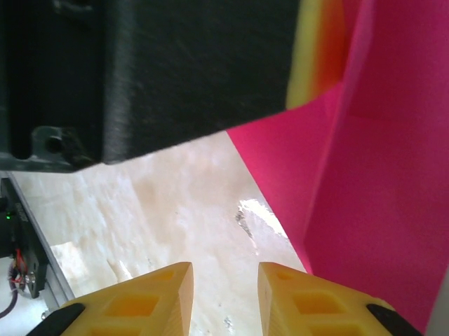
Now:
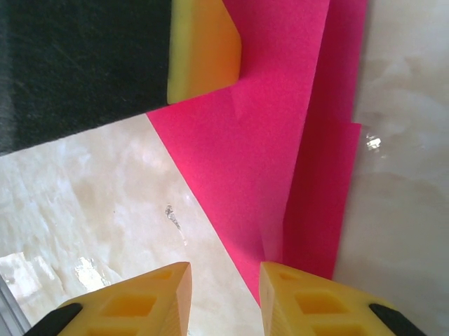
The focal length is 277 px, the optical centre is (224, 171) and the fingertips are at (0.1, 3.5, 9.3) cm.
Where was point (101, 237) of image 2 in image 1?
[160, 238]
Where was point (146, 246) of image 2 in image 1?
[211, 252]
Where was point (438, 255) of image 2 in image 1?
out of view
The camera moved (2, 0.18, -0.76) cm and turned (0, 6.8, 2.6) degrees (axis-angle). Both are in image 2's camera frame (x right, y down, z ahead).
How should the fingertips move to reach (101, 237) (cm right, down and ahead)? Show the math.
Match in image 1: (160, 238)
Lens distortion: small
With the camera's turn undone = (160, 238) rotated by (0, -6.8, -2.6) degrees = (128, 244)
Disparity in x = 128 - 101 = 27 px
Pixels from centre = 128 - 224 = -96 px
Depth = (focal length * move right - pixels from centre * move ahead) / disparity = (277 * 2 - (-96) * (-0.76)) / 27 = (554 - 72.96) / 27 = 481.04 / 27 = 17.8 cm
Right of the camera = (x - centre x) * depth / focal length = (101 - 224) * 17.8 / 277 = -7.9 cm
Down from the camera = (y - centre y) * depth / focal length = (237 - 171) * 17.8 / 277 = 4.2 cm
From the fingertips = (right, down, depth) - fingertips = (-7.9, 4.2, 17.8) - (0.1, 3.5, 9.3) = (-8.0, 0.7, 8.5) cm
If I closed now, would that point be between the fingertips? no
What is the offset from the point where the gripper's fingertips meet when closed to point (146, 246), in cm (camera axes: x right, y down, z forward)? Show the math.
Match in image 1: (211, 252)
Lens distortion: small
With the camera's turn undone = (211, 252) rotated by (0, -6.8, -2.6) degrees = (181, 254)
Disparity in x = 181 - 146 = 35 px
Pixels from centre = 181 - 224 = -43 px
Depth = (focal length * move right - pixels from centre * move ahead) / disparity = (277 * 2 - (-43) * (-0.76)) / 35 = (554 - 32.68) / 35 = 521.32 / 35 = 14.9 cm
Right of the camera = (x - centre x) * depth / focal length = (146 - 224) * 14.9 / 277 = -4.2 cm
Down from the camera = (y - centre y) * depth / focal length = (246 - 171) * 14.9 / 277 = 4.0 cm
From the fingertips = (right, down, depth) - fingertips = (-4.2, 4.0, 14.9) - (0.1, 3.5, 9.3) = (-4.3, 0.5, 5.6) cm
If I closed now, would that point be between the fingertips? no
